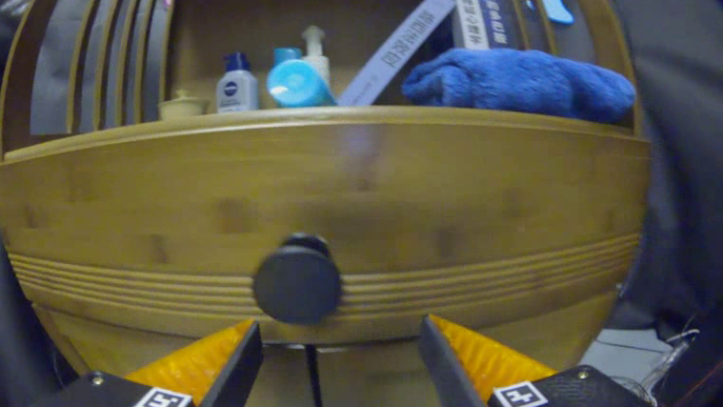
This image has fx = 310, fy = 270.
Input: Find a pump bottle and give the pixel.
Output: (315,47)
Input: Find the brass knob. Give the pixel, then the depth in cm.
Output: brass knob not found
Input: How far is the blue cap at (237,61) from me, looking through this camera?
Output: about 38.2 centimeters
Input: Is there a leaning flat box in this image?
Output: yes
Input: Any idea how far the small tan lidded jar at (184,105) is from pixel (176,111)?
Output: about 1.6 centimeters
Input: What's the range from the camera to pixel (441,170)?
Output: about 14.6 centimeters
